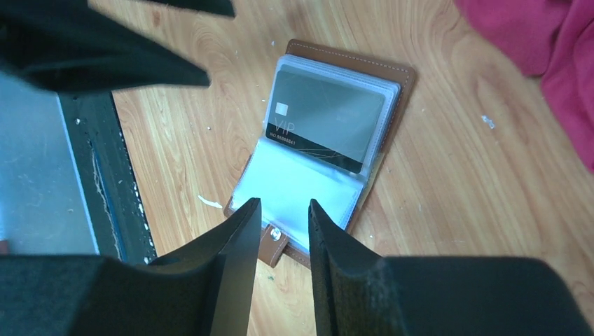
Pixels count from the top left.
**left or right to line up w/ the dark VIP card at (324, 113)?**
Right.

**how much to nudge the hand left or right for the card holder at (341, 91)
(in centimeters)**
Right: 3.8 centimeters.

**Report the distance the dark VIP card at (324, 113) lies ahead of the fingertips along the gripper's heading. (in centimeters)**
8.5 centimeters.

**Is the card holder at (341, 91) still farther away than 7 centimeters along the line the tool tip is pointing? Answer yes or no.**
Yes.

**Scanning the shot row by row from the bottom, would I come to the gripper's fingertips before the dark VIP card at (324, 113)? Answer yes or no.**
Yes.

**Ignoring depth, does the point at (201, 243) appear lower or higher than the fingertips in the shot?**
Lower.

